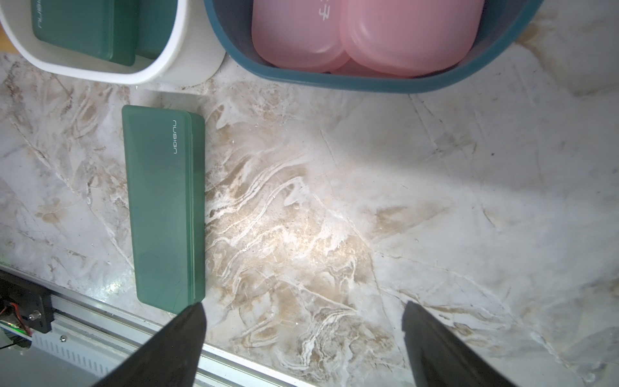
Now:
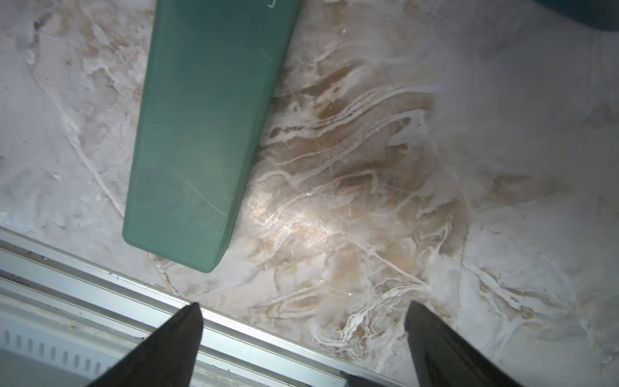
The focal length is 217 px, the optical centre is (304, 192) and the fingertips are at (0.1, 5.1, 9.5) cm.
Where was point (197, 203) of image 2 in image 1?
[171, 269]
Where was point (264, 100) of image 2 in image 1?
[189, 196]
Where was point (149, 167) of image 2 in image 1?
[143, 251]
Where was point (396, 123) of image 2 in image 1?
[285, 189]
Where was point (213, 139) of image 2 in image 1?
[170, 227]
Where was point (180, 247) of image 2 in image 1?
[167, 300]
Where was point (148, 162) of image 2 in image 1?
[141, 250]
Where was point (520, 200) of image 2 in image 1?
[406, 227]
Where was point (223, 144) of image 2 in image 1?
[175, 230]
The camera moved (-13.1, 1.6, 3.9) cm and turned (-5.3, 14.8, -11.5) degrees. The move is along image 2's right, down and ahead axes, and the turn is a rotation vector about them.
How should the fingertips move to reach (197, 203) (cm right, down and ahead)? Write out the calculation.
In image 1: (171, 269)
Lens distortion: small
Corrected for the turn = (171, 269) rotated by (5.3, -14.8, 11.5) degrees = (68, 223)
Shift in x = 68 - 197 = -129 px
Pixels from centre = 68 - 304 = -236 px
Depth = (focal length · move right - pixels from centre · move ahead) / shift = (217 · (-13.1) - (-236) · 3.9) / (-129) = (-2842.7 - (-920.4)) / (-129) = -1922.3 / (-129) = 14.9 cm
Right of the camera = (x - centre x) · depth / focal length = (197 - 304) · 14.9 / 217 = -7.3 cm
Down from the camera = (y - centre y) · depth / focal length = (203 - 192) · 14.9 / 217 = 0.8 cm
Offset = (right, down, depth) - fingertips = (-7.3, 0.8, 14.9) - (0.1, 5.1, 9.5) = (-7.4, -4.3, 5.4) cm
Between the fingers? no
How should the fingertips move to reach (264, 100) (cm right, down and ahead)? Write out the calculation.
In image 1: (189, 196)
Lens distortion: small
Corrected for the turn = (189, 196) rotated by (5.3, -14.8, 11.5) degrees = (107, 140)
Shift in x = 107 - 264 = -157 px
Pixels from centre = 107 - 304 = -197 px
Depth = (focal length · move right - pixels from centre · move ahead) / shift = (217 · (-13.1) - (-197) · 3.9) / (-157) = (-2842.7 - (-768.3)) / (-157) = -2074.4 / (-157) = 13.2 cm
Right of the camera ≈ -2.5 cm
Down from the camera ≈ -5.2 cm
Offset = (right, down, depth) - fingertips = (-2.5, -5.2, 13.2) - (0.1, 5.1, 9.5) = (-2.6, -10.3, 3.7) cm
Between the fingers? no
